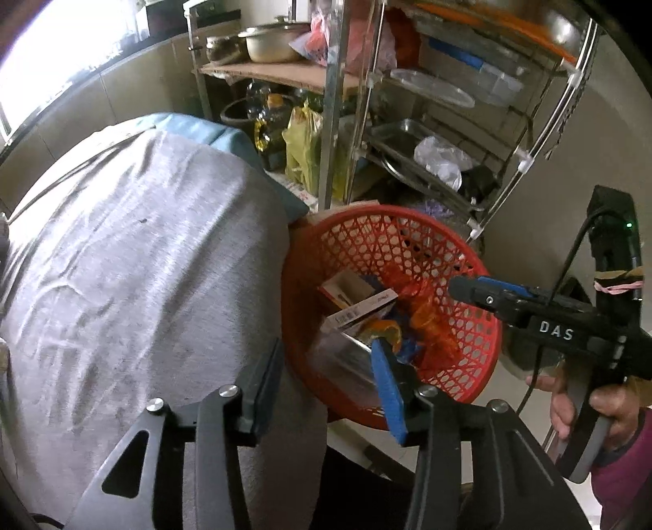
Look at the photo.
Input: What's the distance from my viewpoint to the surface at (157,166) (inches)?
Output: 9.0in
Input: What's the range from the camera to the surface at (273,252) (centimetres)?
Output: 19.6cm
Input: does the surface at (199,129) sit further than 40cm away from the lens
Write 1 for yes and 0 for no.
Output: 0
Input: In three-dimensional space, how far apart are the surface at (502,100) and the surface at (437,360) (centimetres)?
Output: 62.1cm
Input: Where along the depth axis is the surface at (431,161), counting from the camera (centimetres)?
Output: 44.8cm
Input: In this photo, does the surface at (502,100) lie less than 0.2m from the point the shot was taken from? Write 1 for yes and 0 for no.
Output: 0
